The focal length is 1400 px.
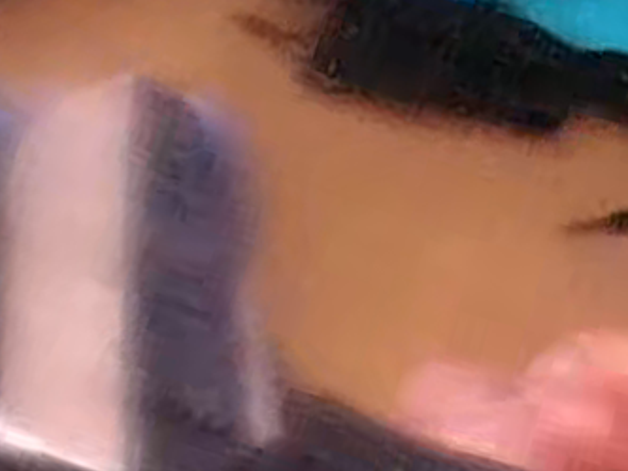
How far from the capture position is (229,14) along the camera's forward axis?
82.1 cm

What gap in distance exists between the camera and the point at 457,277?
0.77m

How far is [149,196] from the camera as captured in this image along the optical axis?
70.0 centimetres

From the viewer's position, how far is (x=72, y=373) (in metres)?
0.68

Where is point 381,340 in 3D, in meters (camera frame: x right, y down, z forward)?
(0.037, 0.056, 0.758)

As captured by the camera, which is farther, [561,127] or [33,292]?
[561,127]

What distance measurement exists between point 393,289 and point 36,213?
193 millimetres

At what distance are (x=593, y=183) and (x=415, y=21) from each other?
137 mm

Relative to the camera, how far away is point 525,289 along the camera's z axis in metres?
0.76

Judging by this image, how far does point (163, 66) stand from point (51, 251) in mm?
166

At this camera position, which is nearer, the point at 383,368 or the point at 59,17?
the point at 383,368

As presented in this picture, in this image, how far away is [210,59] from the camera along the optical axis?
81.8 cm

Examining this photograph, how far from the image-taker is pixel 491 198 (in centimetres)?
78.3

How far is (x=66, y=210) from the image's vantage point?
2.328 ft

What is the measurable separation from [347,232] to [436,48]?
11.7 cm

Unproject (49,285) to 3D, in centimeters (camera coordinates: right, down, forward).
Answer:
(-12.7, 2.4, 69.8)

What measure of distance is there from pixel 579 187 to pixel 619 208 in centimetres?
2.5

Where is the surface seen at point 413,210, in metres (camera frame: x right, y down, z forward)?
(0.057, -0.014, 0.784)

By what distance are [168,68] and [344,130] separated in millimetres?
110

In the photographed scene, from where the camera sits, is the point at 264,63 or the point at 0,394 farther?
the point at 264,63

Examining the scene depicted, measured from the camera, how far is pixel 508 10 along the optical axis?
78.6 centimetres
